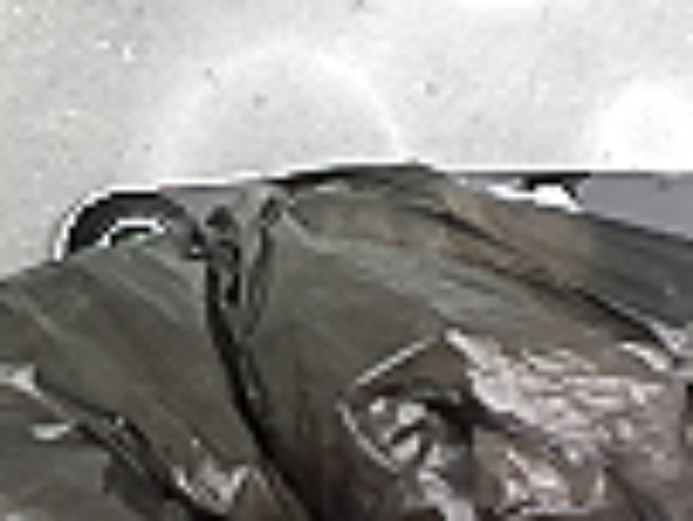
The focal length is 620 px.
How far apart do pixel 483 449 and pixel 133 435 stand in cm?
6.5

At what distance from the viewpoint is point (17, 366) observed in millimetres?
121

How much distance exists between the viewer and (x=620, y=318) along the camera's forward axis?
0.461 ft

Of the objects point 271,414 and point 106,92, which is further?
point 106,92

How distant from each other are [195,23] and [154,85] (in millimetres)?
98

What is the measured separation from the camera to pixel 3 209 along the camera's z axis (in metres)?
0.677

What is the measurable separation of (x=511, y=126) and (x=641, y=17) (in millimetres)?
262

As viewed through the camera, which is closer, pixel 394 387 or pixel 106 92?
pixel 394 387

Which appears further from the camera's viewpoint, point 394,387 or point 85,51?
point 85,51

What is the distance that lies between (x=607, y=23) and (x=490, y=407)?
39.52 inches

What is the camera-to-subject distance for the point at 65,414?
0.378ft

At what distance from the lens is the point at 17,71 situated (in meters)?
0.686

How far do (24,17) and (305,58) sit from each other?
0.343m

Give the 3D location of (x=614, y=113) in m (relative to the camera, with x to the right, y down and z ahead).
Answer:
(0.411, -0.229, 1.011)

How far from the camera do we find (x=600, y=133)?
1015 mm

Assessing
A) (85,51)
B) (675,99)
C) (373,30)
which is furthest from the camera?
(675,99)

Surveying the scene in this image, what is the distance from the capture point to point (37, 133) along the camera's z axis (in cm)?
69.1

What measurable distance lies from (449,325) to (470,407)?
0.63 inches

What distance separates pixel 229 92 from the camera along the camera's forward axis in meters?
0.780

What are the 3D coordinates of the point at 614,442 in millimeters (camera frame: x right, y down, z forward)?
(51, 35, 124)

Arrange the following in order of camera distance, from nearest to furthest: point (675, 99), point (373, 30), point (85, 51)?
point (85, 51)
point (373, 30)
point (675, 99)

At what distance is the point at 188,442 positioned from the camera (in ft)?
0.377

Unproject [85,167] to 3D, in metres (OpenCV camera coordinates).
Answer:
(-0.309, -0.110, 0.713)
